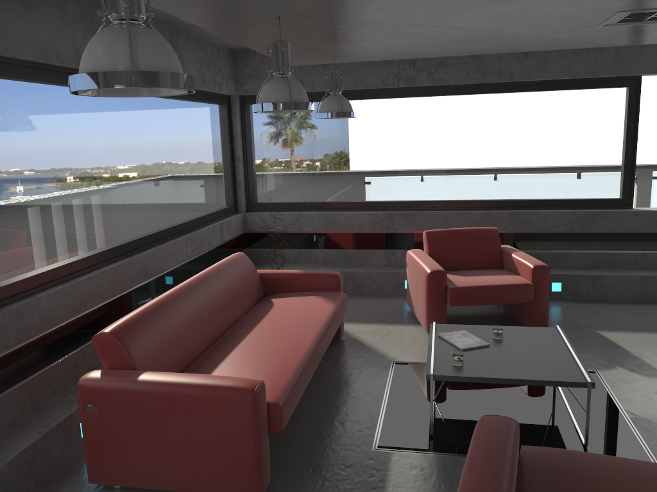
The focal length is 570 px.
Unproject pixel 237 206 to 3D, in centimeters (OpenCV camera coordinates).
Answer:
(-118, -51, 740)

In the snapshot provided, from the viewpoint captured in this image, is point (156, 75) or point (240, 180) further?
point (240, 180)

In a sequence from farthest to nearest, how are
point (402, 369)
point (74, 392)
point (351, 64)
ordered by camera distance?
point (351, 64)
point (402, 369)
point (74, 392)

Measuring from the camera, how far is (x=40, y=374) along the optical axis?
3.68 metres

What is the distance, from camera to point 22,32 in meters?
3.51

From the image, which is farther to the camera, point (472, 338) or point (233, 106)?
point (233, 106)

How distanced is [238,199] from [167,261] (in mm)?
2175

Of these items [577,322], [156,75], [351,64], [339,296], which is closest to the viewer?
[156,75]

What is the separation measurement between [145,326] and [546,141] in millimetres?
5195

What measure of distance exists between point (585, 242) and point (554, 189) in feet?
2.34

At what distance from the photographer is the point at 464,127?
22.5 feet

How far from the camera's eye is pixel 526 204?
6828 millimetres

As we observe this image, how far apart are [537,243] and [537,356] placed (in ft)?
10.6

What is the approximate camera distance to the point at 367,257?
283 inches

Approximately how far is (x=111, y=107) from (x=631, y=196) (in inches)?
222

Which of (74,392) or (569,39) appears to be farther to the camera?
(569,39)

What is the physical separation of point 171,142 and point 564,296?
15.1 feet

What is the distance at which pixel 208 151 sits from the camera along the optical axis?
21.9 feet

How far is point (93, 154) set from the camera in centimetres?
448

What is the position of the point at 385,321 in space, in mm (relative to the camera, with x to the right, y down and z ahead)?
(592, 786, 5931)

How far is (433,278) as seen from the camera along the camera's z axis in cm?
526

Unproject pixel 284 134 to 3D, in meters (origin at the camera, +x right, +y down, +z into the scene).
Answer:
(-0.56, -1.43, 7.29)

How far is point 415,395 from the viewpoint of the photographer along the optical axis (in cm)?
423
